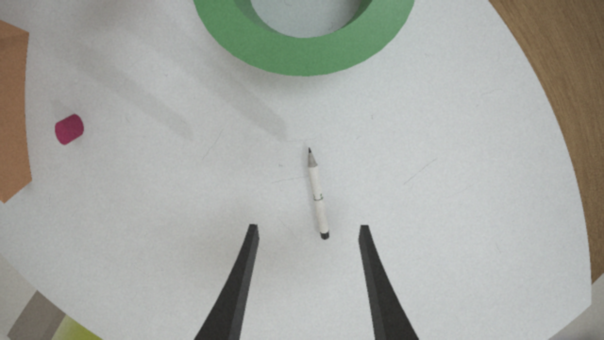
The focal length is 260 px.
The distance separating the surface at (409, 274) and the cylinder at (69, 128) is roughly 15.0 inches.
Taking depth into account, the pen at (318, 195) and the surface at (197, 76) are 5.1 inches apart.
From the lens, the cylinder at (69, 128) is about 6.9 inches away.
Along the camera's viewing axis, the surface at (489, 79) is 6.3 inches out.
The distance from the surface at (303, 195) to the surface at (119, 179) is 7.3 inches.
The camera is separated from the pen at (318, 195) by 8.2 inches.
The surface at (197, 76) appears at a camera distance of 6.8 inches.
